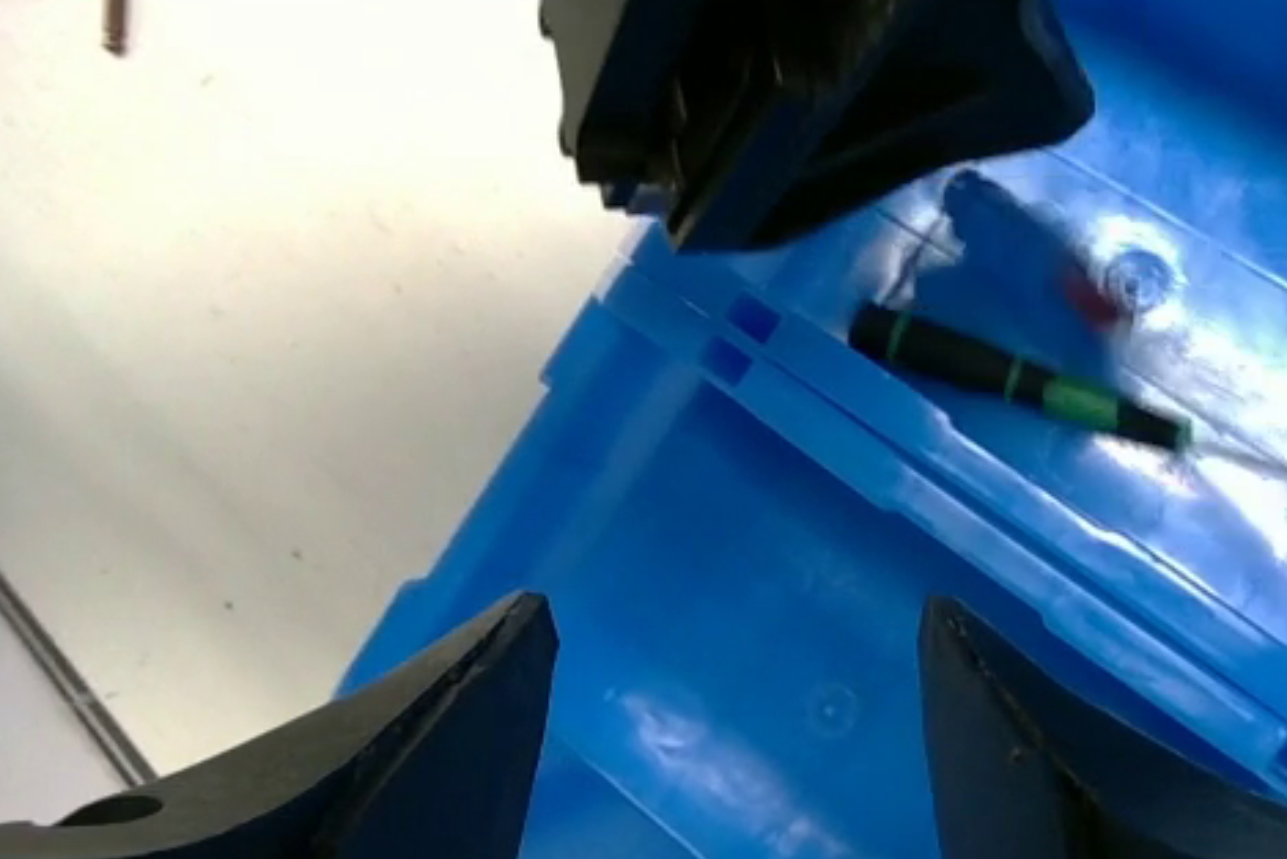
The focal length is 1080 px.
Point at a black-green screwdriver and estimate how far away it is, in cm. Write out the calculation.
Location: (1013, 377)
Edge pixels: (850, 321), (1186, 449)
Size in pixels = √((1186 − 850)² + (449 − 321)²) = 360 px
Actual size ≈ 10.3 cm
Depth = focal length × actual size ÷ size in pixels = 1080 × 10.3 ÷ 360 = 30.9 cm
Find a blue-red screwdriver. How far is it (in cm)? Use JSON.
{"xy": [1090, 295], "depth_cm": 31.0}
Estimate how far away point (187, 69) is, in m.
0.412
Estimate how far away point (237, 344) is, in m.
0.397
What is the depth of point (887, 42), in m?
0.126
